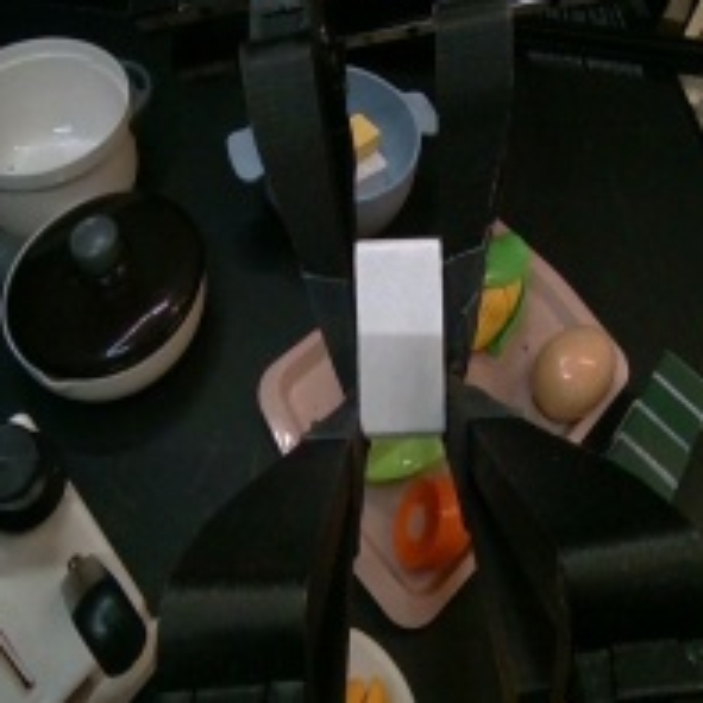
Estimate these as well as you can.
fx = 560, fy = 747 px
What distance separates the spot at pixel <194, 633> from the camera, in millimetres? 72 mm.
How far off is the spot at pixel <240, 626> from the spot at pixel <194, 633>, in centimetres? 0.6 cm.
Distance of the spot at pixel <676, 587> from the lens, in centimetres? 6.9 cm.
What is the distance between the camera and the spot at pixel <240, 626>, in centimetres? 7.2 cm.
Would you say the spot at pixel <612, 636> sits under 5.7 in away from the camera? Yes.
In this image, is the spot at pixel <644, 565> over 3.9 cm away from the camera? Yes.
